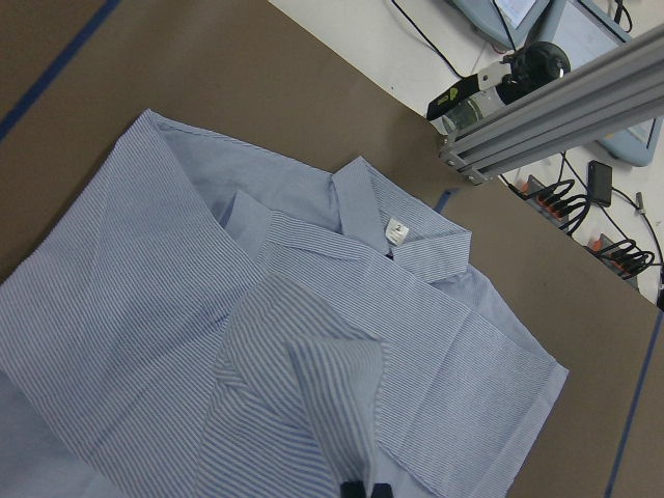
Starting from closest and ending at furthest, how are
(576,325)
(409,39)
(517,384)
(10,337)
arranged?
(10,337)
(517,384)
(576,325)
(409,39)

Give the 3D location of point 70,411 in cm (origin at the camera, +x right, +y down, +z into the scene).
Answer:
(-21.3, 12.9, 39.0)

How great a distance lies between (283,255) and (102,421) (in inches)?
8.40

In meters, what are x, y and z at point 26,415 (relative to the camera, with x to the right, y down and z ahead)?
(-0.241, 0.129, 0.379)

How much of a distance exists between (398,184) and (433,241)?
0.075 meters

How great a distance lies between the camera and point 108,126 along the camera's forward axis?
43.1 centimetres

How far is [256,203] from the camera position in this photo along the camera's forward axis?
1.548ft

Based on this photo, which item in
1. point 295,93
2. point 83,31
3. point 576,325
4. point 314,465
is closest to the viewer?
point 314,465

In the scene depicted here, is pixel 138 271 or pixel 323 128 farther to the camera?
pixel 323 128

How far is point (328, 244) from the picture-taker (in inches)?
19.58

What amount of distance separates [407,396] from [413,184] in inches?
9.32

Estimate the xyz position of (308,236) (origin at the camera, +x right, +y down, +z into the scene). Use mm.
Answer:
(-24, -16, 492)

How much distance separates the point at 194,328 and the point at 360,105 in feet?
0.983

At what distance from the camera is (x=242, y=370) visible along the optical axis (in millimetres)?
194

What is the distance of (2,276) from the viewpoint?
0.386 metres

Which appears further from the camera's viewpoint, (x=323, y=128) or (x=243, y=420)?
(x=323, y=128)

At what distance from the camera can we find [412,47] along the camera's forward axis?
0.713m

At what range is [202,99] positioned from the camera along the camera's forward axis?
0.470m

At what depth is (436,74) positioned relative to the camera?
725mm

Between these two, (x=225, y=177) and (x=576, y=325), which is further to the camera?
(x=576, y=325)

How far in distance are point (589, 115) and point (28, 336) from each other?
0.505 meters

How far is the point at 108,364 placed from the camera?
40.6 cm

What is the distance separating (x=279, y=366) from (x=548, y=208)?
0.663 m
